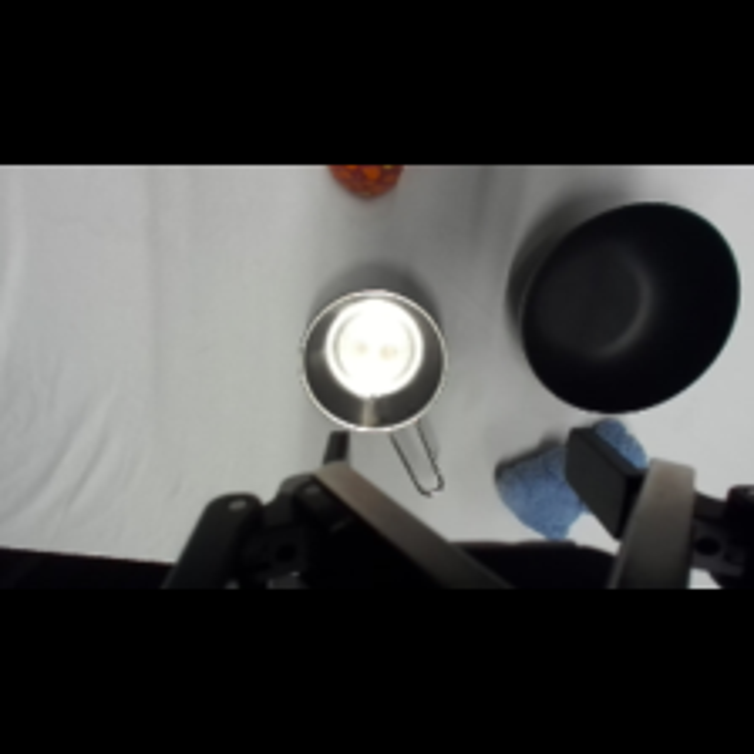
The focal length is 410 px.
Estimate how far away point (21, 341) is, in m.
0.408
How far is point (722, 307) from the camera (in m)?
0.331
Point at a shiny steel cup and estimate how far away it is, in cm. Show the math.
Location: (371, 358)
Edge pixels: (307, 392), (439, 392)
Span in pixels = 439 - 307 = 132 px
Actual span ≈ 12.3 cm
Depth = focal length · actual span / span in pixels = 410 · 12.3 / 132 = 38.2 cm
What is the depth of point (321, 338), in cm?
39.1
